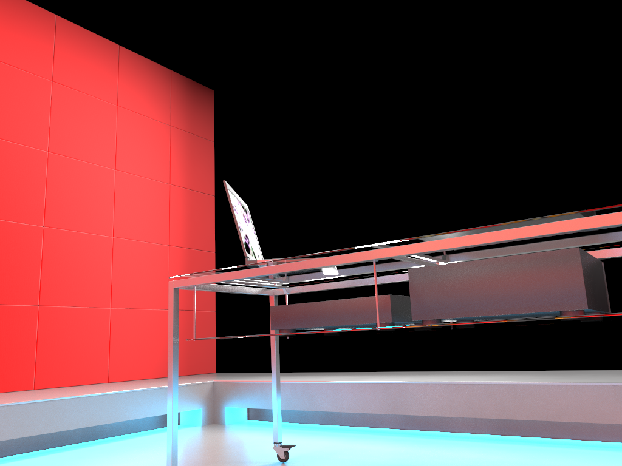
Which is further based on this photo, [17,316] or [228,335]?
[228,335]

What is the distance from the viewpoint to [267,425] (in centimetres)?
312

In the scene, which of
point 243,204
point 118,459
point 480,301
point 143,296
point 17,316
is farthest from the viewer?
point 143,296

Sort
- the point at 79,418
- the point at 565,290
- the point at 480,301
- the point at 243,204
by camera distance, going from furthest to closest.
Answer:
the point at 79,418
the point at 243,204
the point at 480,301
the point at 565,290

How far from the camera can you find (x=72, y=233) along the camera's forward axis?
3.56 meters

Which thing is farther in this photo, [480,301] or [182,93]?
[182,93]

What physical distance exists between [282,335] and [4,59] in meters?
2.94

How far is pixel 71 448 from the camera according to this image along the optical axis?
263 centimetres

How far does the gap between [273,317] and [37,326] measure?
221cm

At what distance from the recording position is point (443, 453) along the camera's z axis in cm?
214

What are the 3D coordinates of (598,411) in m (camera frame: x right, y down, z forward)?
(1.11, 0.69, 2.09)

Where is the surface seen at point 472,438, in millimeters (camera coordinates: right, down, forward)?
(730, 927, 2428)

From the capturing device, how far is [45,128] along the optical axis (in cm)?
353

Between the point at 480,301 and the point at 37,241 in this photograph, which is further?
the point at 37,241

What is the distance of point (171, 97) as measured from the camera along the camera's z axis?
447cm

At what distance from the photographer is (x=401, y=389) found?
8.46 feet

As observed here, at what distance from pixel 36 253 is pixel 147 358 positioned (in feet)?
3.57

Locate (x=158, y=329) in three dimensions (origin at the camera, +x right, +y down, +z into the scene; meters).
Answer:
(-1.14, 0.72, 4.00)

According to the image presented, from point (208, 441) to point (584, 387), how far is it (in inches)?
67.7

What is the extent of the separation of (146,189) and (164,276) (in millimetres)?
683

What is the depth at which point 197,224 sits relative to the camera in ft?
14.7

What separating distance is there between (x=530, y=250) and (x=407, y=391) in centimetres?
124

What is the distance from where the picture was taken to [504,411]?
2292mm
